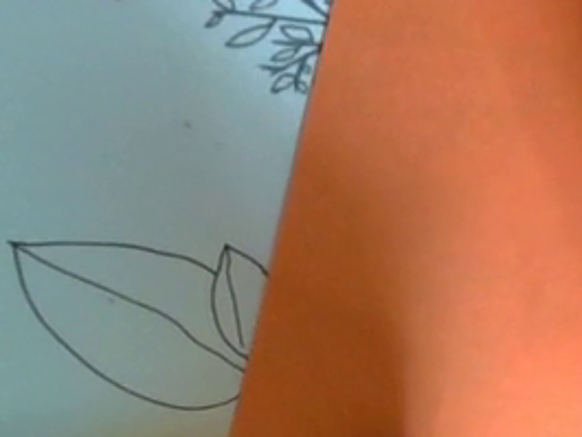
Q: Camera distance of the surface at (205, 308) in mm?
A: 80 mm.
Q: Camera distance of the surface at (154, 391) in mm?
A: 82 mm.
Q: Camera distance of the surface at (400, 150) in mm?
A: 79 mm.
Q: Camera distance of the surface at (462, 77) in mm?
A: 77 mm.
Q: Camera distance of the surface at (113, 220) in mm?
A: 74 mm.
